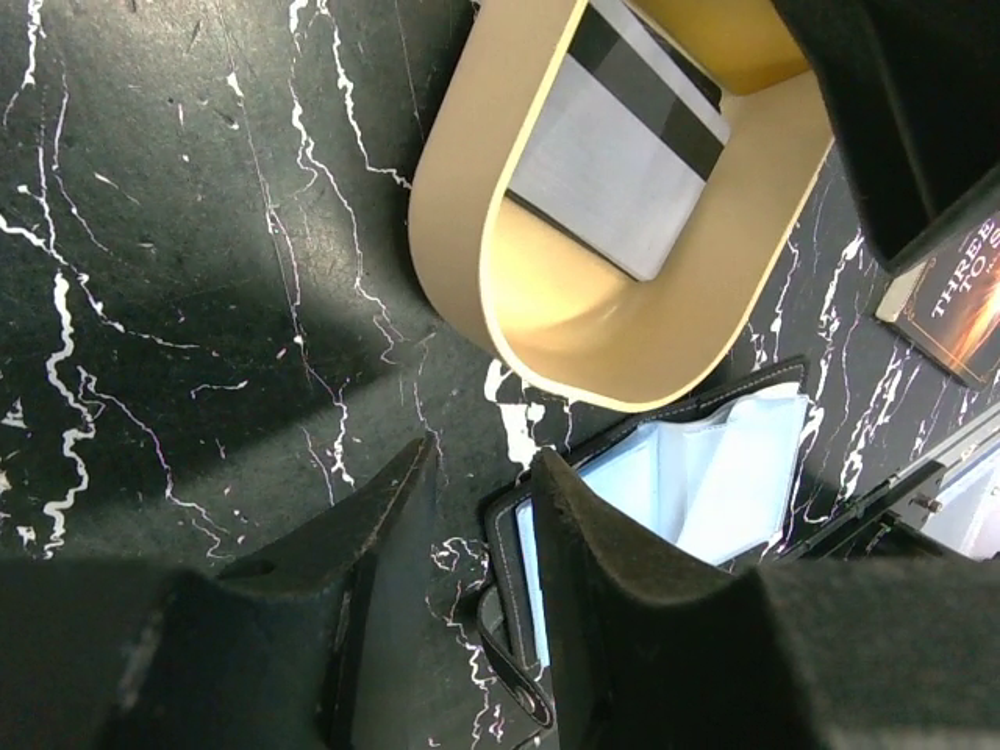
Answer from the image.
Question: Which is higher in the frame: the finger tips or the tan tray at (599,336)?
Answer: The tan tray at (599,336).

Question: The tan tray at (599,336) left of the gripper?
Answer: No.

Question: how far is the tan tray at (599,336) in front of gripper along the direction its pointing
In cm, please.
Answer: 5.6 centimeters.

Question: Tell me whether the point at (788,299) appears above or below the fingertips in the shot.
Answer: Above.

